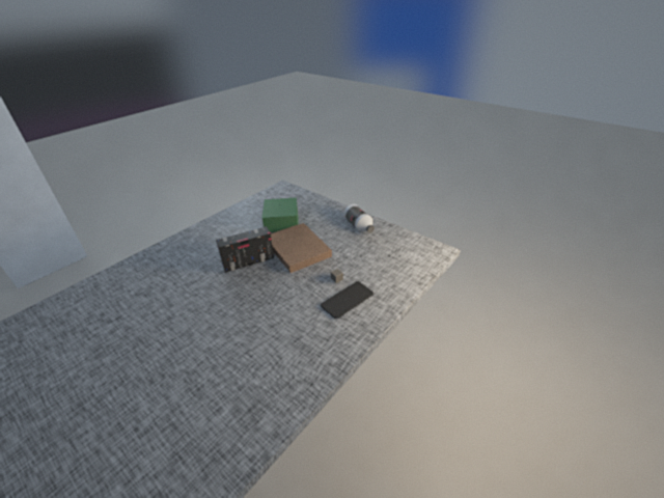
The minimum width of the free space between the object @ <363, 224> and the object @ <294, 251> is 0.150 m.
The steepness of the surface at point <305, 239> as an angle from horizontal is 0°.
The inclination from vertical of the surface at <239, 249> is 0°.
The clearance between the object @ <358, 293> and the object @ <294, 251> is 0.156 m.
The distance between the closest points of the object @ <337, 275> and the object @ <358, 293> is 0.037 m.
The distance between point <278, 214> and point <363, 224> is 0.322 m.
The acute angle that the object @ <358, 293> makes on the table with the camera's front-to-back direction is 51°.
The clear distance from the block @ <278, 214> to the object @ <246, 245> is 0.119 m.
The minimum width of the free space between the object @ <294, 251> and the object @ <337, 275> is 0.093 m.
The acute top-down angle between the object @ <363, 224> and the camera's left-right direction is 61°.
